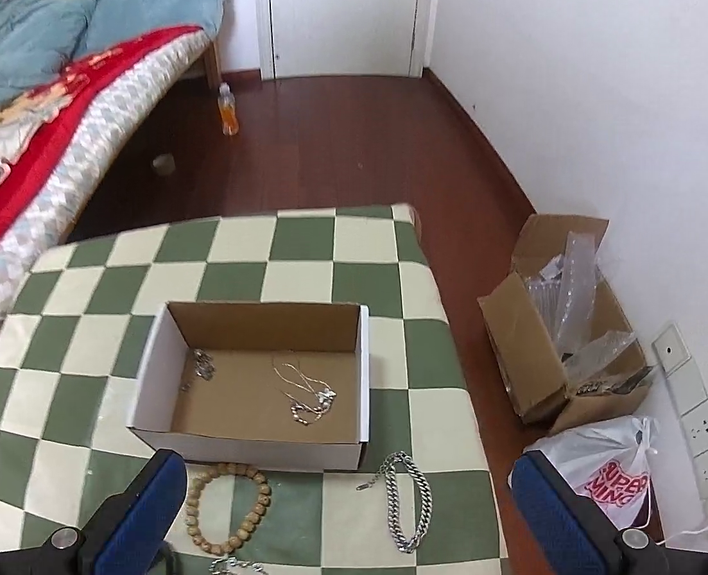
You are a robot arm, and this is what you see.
Give me the depth of the open cardboard box at pixel column 248, row 441. Give it in mm.
Answer: 241 millimeters
Give me the depth of the orange bottle at pixel column 227, row 110. Give it in mm.
Answer: 1452 millimeters
Give me the depth of the white plastic bag at pixel column 608, row 470. Give it in mm.
Answer: 510 millimeters
Give me the depth of the spot at column 420, row 63. Give it in mm.
Answer: 2009 millimeters
Give me the depth of the green-and-cream checkered table at pixel column 94, row 316. Give it in mm.
Answer: 383 millimeters
Give me the depth of the spot at column 646, row 450. Give it in mm.
Answer: 476 millimeters
Depth-wise, the spot at column 489, row 149 or the spot at column 213, row 505: which comes first?
Answer: the spot at column 213, row 505
